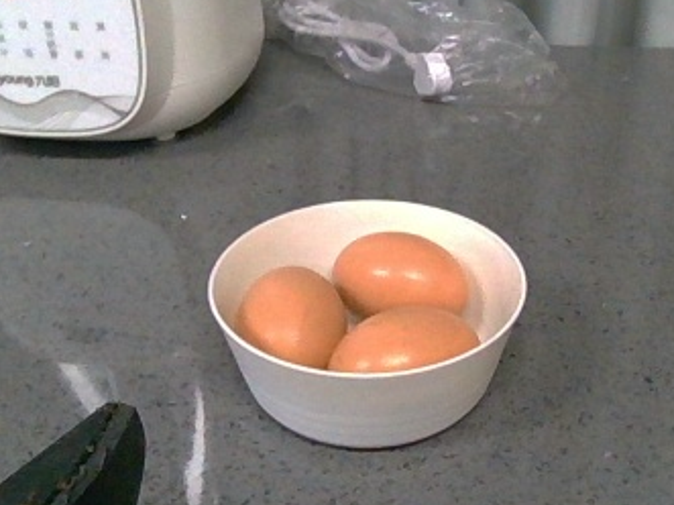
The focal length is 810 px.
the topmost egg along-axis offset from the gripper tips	8.0in
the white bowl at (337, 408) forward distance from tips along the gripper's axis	5.2in
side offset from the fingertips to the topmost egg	0.3in to the left
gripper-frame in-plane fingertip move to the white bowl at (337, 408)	1.0in to the left and 4.5in down
